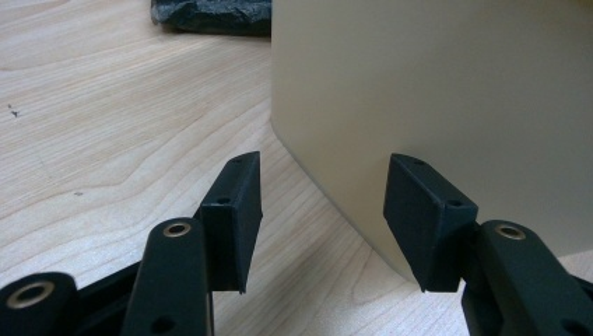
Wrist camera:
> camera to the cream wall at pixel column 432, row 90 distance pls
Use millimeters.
84 millimeters.
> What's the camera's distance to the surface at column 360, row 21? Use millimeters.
91 millimeters.
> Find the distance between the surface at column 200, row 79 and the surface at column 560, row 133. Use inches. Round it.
7 inches.
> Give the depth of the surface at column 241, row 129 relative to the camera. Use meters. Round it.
0.18 meters.
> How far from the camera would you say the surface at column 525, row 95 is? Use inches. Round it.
3 inches.
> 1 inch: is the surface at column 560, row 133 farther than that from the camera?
Yes.
